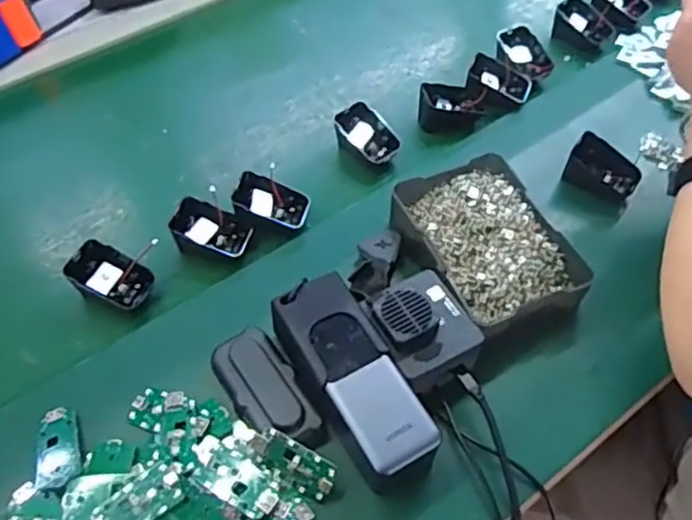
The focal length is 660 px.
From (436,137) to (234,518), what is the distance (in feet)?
1.424

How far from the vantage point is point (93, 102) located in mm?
758

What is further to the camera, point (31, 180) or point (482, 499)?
point (31, 180)

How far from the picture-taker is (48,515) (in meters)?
0.450

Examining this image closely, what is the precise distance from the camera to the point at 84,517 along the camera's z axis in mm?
447

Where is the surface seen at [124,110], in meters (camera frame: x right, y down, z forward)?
(-0.250, -0.169, 0.745)

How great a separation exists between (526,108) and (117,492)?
551 millimetres

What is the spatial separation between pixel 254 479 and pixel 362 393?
0.099 meters

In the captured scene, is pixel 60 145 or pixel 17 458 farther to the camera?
pixel 60 145

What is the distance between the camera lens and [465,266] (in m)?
0.557

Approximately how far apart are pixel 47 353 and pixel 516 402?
1.273ft

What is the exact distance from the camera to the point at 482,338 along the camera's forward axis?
504mm

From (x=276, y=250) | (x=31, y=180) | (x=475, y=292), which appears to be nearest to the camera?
(x=475, y=292)

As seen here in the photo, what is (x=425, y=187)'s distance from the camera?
23.81 inches

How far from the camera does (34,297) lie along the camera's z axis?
0.605 meters

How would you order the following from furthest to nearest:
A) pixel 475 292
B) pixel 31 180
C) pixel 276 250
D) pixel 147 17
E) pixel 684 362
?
pixel 147 17
pixel 31 180
pixel 276 250
pixel 475 292
pixel 684 362

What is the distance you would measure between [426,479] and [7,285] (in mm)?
425

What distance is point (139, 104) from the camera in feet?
2.456

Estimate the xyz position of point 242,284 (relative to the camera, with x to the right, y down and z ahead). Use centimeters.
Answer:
(-9.4, 2.2, 59.7)

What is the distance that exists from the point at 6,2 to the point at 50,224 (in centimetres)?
29.1

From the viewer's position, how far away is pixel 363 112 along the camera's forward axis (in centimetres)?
67.9

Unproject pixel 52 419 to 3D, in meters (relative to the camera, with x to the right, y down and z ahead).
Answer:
(-0.221, 0.120, 0.498)

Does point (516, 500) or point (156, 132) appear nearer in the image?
point (516, 500)
